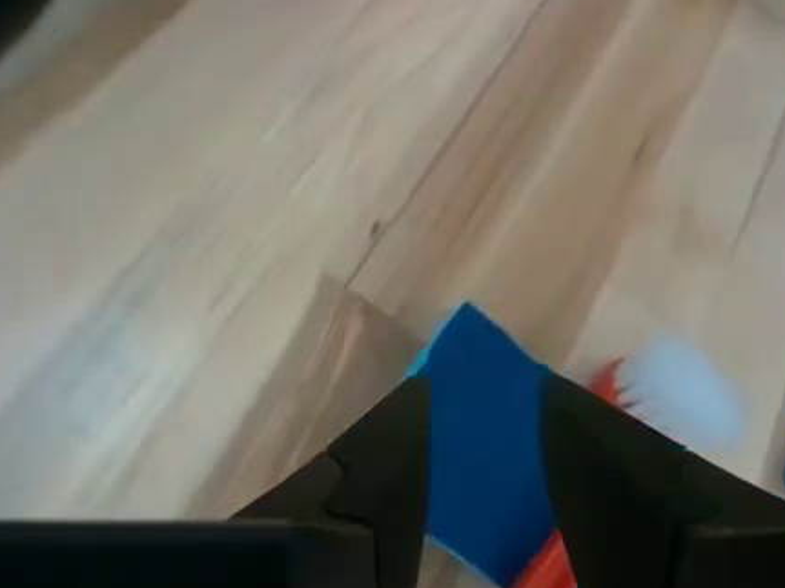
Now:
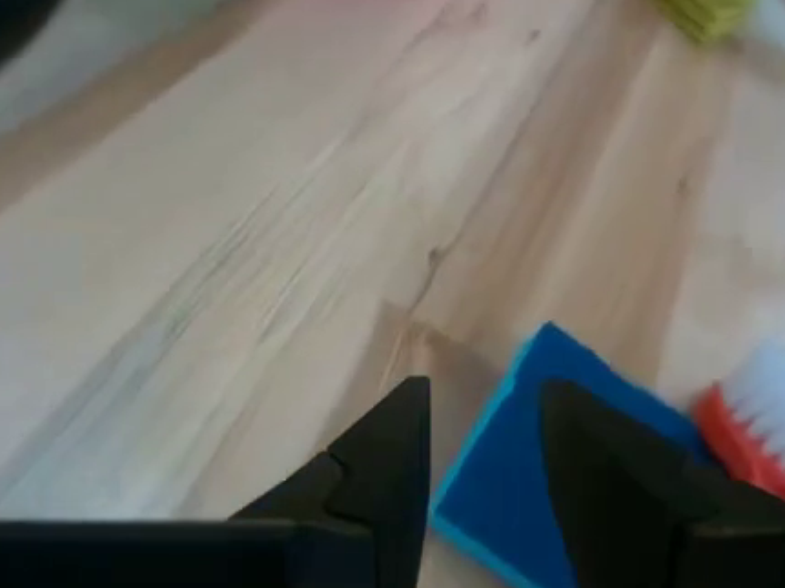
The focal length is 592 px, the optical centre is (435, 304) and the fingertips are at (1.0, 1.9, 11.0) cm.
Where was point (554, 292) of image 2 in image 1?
[487, 264]
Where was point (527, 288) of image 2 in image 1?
[461, 261]
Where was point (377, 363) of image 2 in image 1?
[313, 333]
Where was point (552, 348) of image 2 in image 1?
[468, 327]
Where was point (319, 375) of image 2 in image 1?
[260, 344]
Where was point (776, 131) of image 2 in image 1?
[761, 84]
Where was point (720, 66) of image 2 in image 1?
[718, 5]
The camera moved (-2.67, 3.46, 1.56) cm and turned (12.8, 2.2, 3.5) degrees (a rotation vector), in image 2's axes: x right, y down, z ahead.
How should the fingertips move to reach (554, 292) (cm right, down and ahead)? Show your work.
In image 1: (487, 264)
Lens distortion: small
With the camera's turn undone = (487, 264) rotated by (-12.8, -2.2, -3.5) degrees = (466, 394)
Disparity in y = 394 - 292 = 102 px
Pixels from centre = 394 - 304 = 90 px
Depth = (focal length × move down - pixels from centre × move ahead) / disparity = (592 × 3.46 - 90 × 1.56) / 102 = (2048.32 - 140.4) / 102 = 1907.92 / 102 = 18.7 cm
Right of the camera = (x - centre x) × depth / focal length = (554 - 435) × 18.7 / 592 = 3.8 cm
Down from the camera = (y - centre y) × depth / focal length = (292 - 304) × 18.7 / 592 = -0.4 cm
From the fingertips = (right, down, depth) - fingertips = (3.8, -0.4, 18.7) - (1.0, 1.9, 11.0) = (2.8, -2.3, 7.7) cm
Between the fingers? no
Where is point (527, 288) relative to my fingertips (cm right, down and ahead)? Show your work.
In image 1: (461, 261)
Lens distortion: small
With the camera's turn undone = (461, 261) rotated by (-12.8, -2.2, -3.5) degrees = (440, 393)
Disparity in y = 393 - 288 = 105 px
Pixels from centre = 393 - 304 = 89 px
Depth = (focal length × move down - pixels from centre × move ahead) / disparity = (592 × 3.46 - 89 × 1.56) / 105 = (2048.32 - 138.84) / 105 = 1909.48 / 105 = 18.2 cm
Right of the camera = (x - centre x) × depth / focal length = (527 - 435) × 18.2 / 592 = 2.8 cm
Down from the camera = (y - centre y) × depth / focal length = (288 - 304) × 18.2 / 592 = -0.5 cm
From the fingertips = (right, down, depth) - fingertips = (2.8, -0.5, 18.2) - (1.0, 1.9, 11.0) = (1.8, -2.4, 7.2) cm
Between the fingers? no
